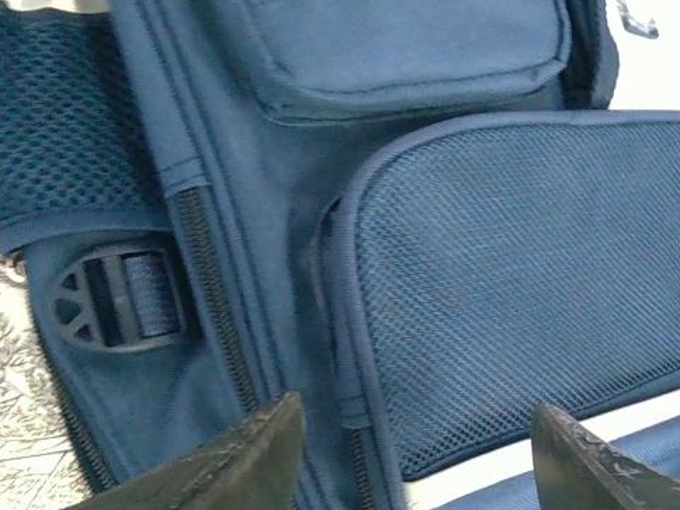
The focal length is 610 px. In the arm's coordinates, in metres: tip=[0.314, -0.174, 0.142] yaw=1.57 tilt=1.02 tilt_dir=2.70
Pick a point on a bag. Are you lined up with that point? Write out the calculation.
Bag: at (419, 214)
Spot straight below the gripper: (367, 409)
Error right in the picture ≈ 0.016 m
Error up in the picture ≈ 0.056 m
Picture right, in the arm's axes = (cos(yaw), sin(yaw)) = (cos(1.57), sin(1.57)) = (0.001, 1.000)
Picture up, in the arm's axes = (-sin(yaw), cos(yaw)) = (-1.000, 0.001)
Move = error right × picture right + error up × picture up = 0.016 × (0.001, 1.000) + 0.056 × (-1.000, 0.001) = (-0.056, 0.016) m
Target = tip + move = (0.314, -0.174) + (-0.056, 0.016) = (0.258, -0.158) m
Length of the move = √((-0.056)² + 0.016²) = 0.058 m
Lined up (within 0.02 m)? 0.058 ≥ 0.02, so no
